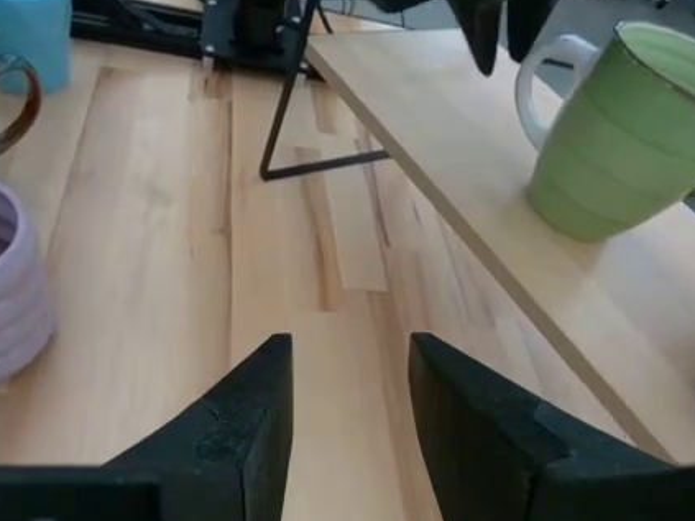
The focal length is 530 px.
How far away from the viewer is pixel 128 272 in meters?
0.39

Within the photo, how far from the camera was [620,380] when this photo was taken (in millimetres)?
277

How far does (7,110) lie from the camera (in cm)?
45.9

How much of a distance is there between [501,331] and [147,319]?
296 millimetres

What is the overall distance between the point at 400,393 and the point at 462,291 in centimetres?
13.1

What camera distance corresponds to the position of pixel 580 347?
0.28 meters

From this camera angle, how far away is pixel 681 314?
1.067 feet

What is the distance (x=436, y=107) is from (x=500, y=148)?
0.178ft

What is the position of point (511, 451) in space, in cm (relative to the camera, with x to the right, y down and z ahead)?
(2.0, 2.3, 6.7)

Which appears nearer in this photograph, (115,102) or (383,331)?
(383,331)

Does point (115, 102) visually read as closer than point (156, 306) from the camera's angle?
No

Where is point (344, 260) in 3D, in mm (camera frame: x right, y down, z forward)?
(-4, 0, 468)

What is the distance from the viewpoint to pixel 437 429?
0.09 metres

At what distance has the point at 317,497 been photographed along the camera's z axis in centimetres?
33.3

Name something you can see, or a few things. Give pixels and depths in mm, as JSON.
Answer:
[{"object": "raised shelf", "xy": [475, 176], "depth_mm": 351}]

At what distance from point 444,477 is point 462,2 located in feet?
0.87

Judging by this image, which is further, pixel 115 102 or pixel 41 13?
pixel 115 102

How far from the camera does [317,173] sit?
0.53 m
